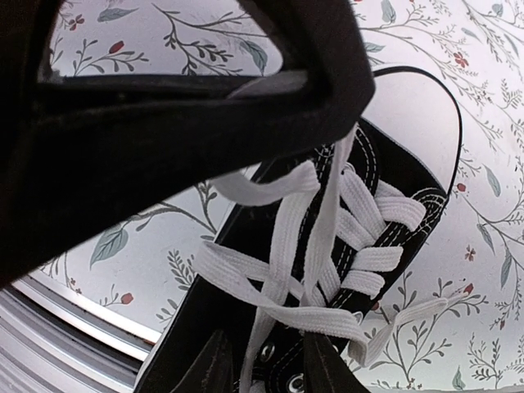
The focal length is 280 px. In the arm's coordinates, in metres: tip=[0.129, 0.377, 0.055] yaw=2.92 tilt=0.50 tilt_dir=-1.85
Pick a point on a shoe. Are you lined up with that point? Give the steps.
Shoe: at (364, 210)
Going straight down, the gripper lands at: (267, 337)
Gap right in the image ≈ 0.039 m
Gap up in the image ≈ 0.046 m
Image right, in the arm's axes = (cos(yaw), sin(yaw)) = (cos(2.92), sin(2.92)) = (-0.976, 0.220)
Image up, in the arm's axes = (-sin(yaw), cos(yaw)) = (-0.220, -0.976)
Move = gap right * image right + gap up * image up = 0.039 * (-0.976, 0.220) + 0.046 * (-0.220, -0.976) = (-0.048, -0.036) m
Target = tip + move = (0.129, 0.377) + (-0.048, -0.036) = (0.081, 0.341) m
Length of the move = sqrt((-0.048)^2 + (-0.036)^2) = 0.060 m
Lined up (within 0.02 m)? 0.060 >= 0.02, so no
